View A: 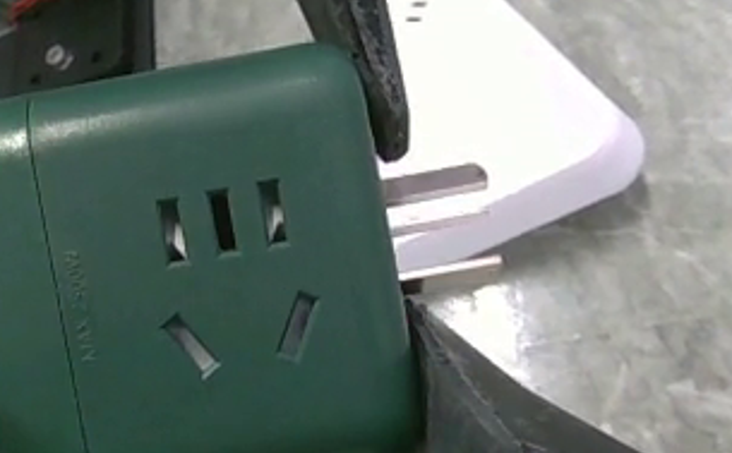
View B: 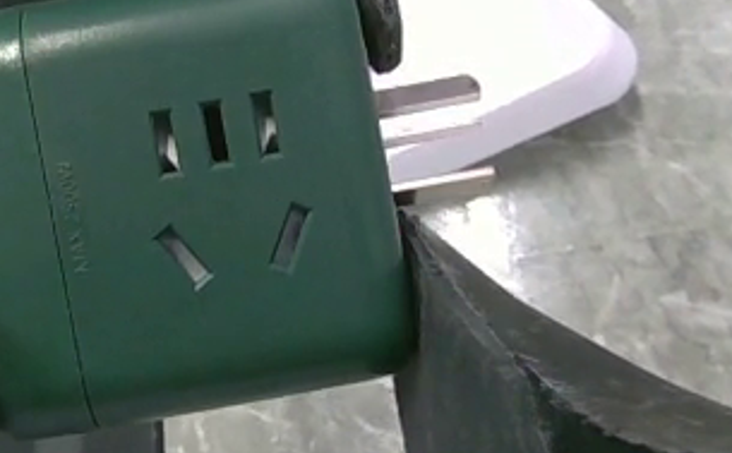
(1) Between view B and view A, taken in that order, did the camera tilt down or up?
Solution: up
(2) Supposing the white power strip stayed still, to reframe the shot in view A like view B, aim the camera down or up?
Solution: down
